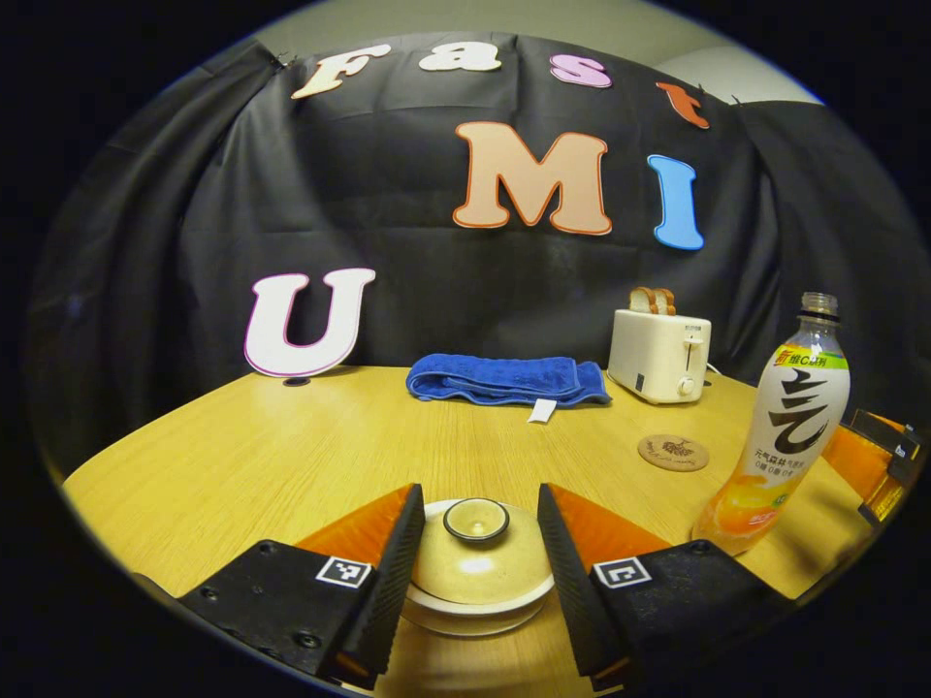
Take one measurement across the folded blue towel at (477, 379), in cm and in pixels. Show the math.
Real size ≈ 33.8 cm
Edge pixels: (407, 378), (602, 382)
Size in the image = sqrt((602 - 407)^2 + (382 - 378)^2) = 195 px
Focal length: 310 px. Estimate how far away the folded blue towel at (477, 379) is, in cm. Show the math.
Depth = focal length * real size / size in the image = 310 * 33.8 / 195 = 53.7 cm
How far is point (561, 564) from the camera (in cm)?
7.7
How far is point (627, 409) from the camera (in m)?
0.436
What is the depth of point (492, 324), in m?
0.662
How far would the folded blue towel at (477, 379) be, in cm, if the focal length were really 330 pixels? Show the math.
Depth = focal length * real size / size in the image = 330 * 33.8 / 195 = 57.2 cm
